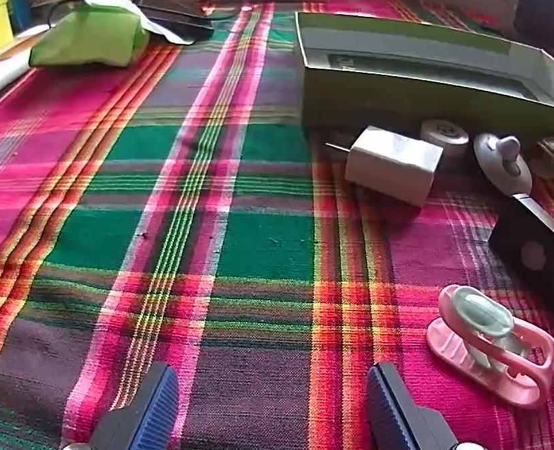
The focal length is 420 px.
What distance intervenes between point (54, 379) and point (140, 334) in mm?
35

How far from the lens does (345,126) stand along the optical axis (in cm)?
23.3

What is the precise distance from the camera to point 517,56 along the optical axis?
0.323 meters

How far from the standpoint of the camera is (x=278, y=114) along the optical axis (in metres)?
0.246

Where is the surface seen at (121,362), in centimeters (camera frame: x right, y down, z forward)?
(-5.2, 4.5, 12.5)

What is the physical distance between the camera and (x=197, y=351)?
13.0 centimetres

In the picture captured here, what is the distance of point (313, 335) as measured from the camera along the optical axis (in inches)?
5.31

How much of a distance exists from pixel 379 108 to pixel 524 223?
108 mm

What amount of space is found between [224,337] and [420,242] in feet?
0.296

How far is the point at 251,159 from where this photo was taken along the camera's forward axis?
0.210m

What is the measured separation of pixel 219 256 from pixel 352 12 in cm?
43.5

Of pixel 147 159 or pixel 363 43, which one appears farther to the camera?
pixel 363 43

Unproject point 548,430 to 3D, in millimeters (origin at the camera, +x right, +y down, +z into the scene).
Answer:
(92, 66, 105)

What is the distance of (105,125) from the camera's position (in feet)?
0.791

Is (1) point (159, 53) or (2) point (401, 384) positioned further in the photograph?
(1) point (159, 53)

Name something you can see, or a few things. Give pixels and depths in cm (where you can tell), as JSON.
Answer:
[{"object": "green open box", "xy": [441, 78]}, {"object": "white charger", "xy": [394, 166], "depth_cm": 17.8}, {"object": "green packet", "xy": [91, 38], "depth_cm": 29.1}, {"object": "pink clip", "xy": [495, 347], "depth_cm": 10.9}]

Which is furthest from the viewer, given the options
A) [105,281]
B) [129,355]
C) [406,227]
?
[406,227]

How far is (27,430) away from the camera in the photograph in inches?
4.07
